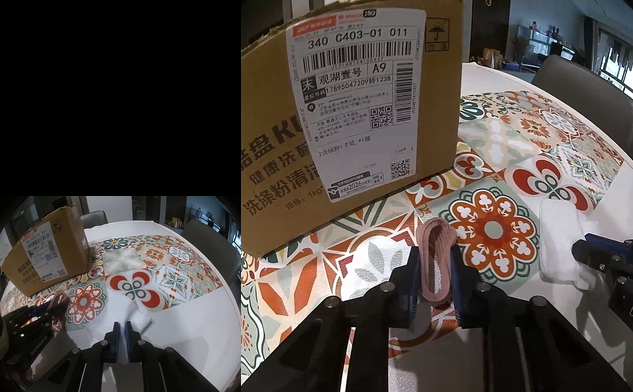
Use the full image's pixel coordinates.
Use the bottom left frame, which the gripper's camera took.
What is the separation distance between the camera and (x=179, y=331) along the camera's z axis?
0.12 metres

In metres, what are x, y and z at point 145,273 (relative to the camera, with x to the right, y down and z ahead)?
(0.047, -0.052, 0.177)

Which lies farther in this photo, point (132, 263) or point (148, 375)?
point (132, 263)

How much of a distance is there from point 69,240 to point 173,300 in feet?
0.68

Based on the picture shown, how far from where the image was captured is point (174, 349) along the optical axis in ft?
0.34

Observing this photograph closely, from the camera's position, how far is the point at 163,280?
0.17m

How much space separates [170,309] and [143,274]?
8.6cm

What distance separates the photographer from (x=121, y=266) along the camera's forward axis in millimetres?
193

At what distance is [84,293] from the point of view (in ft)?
0.54

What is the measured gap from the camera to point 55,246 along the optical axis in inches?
4.41

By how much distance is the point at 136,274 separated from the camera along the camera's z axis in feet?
0.58

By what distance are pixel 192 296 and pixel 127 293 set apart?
0.425ft

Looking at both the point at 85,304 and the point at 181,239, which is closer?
the point at 85,304

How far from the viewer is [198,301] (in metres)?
0.14

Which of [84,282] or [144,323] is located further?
[84,282]

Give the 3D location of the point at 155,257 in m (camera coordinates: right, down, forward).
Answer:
(0.082, -0.105, 0.204)

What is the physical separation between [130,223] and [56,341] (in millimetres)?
607
